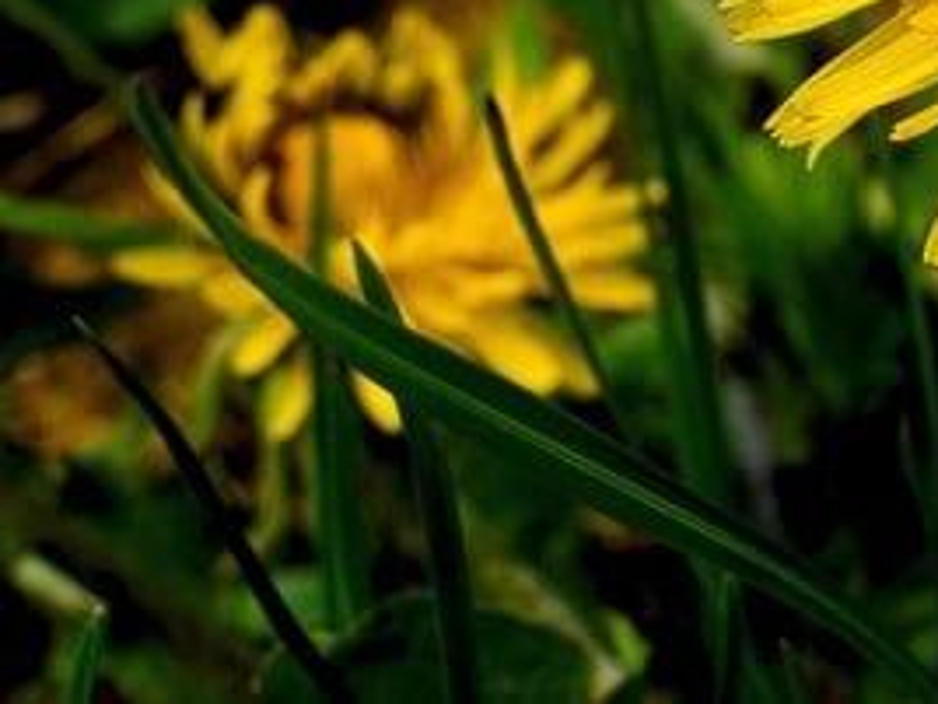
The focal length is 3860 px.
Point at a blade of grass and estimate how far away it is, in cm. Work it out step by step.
Position in the image: (334, 436)
Endpoints: (320, 117), (348, 625)
Size in pixels = √((348 − 320)² + (625 − 117)²) = 509 px
Physical size ≈ 2.3 cm
Depth = focal length × physical size / size in pixels = 3860 × 2.3 / 509 = 17.4 cm
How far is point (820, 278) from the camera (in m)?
0.202
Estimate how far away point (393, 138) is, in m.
0.202
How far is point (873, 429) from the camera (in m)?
0.192
